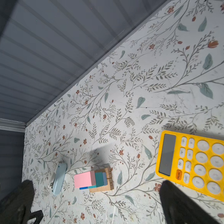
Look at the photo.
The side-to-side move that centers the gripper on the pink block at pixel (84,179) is 2.7 cm left.
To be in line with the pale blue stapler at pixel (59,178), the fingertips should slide 12.9 cm left.
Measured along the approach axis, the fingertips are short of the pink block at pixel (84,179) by 14.6 cm.
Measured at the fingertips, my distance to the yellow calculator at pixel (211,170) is 22.3 cm.
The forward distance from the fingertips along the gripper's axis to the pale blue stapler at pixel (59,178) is 24.7 cm.
